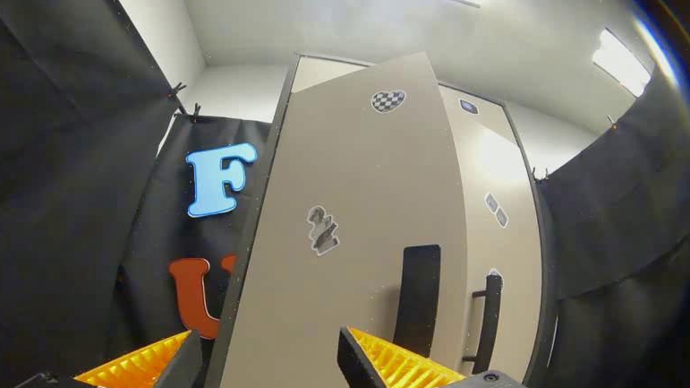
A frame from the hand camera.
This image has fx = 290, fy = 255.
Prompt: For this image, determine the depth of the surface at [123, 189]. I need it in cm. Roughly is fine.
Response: Somewhere near 78 cm.

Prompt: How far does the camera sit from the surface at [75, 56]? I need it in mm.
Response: That's 397 mm.

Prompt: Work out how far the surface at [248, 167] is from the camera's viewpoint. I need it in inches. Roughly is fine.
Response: It's 44 in away.

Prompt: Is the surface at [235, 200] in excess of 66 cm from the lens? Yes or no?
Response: Yes

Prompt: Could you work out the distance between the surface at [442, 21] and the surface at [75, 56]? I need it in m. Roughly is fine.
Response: They're about 1.94 m apart.

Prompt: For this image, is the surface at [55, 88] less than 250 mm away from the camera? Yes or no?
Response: No

